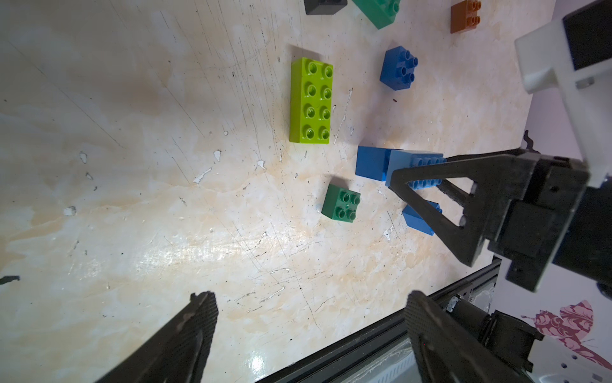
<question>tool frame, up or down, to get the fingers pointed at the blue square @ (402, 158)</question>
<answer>Up</answer>
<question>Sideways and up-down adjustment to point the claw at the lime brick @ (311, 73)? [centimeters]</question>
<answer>0.2 cm right and 8.4 cm up</answer>
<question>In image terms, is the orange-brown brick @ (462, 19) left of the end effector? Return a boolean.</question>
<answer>False</answer>
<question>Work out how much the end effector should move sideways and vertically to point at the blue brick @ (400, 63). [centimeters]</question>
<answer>9.9 cm right and 9.3 cm up</answer>
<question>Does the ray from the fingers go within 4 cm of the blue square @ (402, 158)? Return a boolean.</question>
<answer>False</answer>
